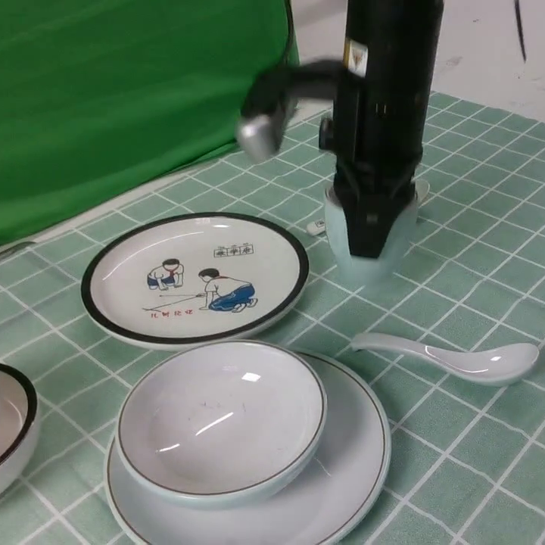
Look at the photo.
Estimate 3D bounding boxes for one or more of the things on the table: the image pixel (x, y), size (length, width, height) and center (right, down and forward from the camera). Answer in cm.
1. white spoon: [503, 365], [13.7, 2.5, 2.4], [12.8, 7.0, 50.0] cm

